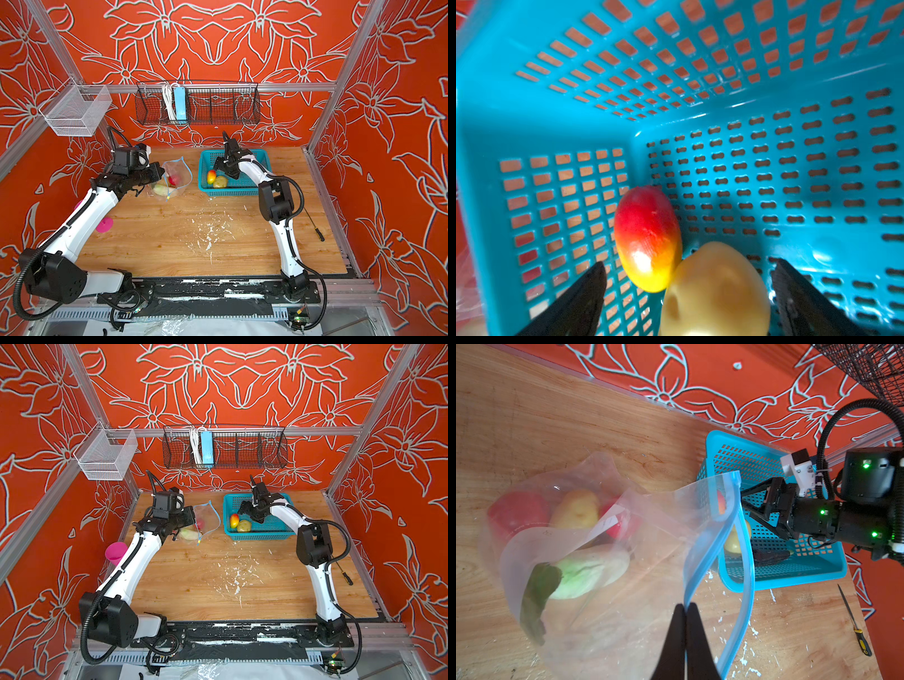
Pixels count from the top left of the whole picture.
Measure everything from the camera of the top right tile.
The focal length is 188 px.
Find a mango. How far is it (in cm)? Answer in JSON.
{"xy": [646, 235], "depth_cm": 12.5}
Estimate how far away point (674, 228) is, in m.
0.138
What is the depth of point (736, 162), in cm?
13.5
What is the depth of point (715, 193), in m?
0.145
